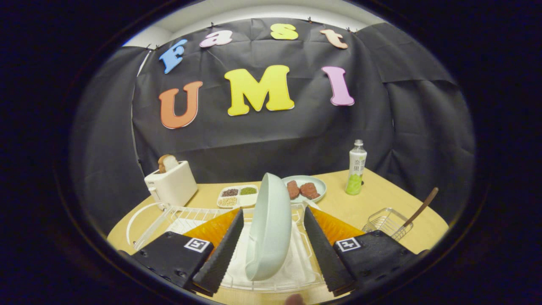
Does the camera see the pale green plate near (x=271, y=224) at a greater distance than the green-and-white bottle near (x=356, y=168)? nope
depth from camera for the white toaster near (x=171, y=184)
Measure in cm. 37.0 centimetres
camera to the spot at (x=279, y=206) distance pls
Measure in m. 0.127 metres
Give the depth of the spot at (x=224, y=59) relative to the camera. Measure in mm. 557 millimetres
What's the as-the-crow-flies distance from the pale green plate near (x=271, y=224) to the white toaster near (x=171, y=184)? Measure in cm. 45.1 centimetres
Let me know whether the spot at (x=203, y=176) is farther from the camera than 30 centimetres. yep
